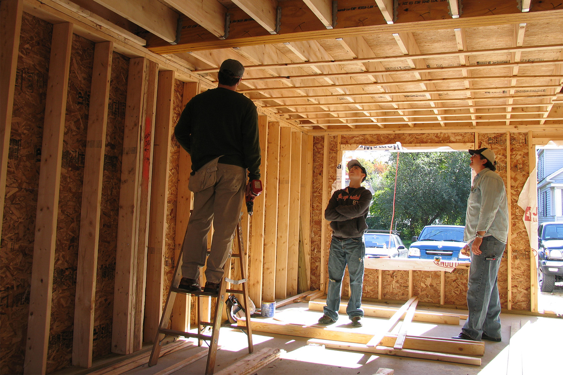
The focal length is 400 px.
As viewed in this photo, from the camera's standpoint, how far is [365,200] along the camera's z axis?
4.54 m

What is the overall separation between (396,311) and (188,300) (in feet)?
9.35

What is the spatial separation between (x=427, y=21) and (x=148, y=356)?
3351mm

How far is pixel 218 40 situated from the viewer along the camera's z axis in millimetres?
3396

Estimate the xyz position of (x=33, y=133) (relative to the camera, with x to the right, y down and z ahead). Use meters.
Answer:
(-1.77, -0.39, 2.85)

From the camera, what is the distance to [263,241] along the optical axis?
18.6ft

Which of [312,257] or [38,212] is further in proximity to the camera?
[312,257]

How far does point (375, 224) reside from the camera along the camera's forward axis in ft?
74.0

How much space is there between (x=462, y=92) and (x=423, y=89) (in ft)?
1.48

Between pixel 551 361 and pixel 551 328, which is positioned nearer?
pixel 551 361

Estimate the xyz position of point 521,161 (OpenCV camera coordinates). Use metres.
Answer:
(3.73, -0.40, 6.18)

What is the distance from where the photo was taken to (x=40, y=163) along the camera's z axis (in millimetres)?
2855

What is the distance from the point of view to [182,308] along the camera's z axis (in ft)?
13.5

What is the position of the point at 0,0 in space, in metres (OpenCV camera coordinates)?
(-1.79, -1.19, 2.53)

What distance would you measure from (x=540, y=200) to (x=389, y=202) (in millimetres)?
7293

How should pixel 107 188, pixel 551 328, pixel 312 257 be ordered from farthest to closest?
pixel 312 257 > pixel 551 328 > pixel 107 188

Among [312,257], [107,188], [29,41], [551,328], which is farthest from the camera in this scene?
[312,257]

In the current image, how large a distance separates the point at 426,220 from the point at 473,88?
17316 millimetres

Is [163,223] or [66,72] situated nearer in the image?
[66,72]

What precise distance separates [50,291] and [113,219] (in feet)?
2.92

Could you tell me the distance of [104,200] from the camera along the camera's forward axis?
3.44 metres

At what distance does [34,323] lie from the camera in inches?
108

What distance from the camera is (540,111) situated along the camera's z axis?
5.31 meters
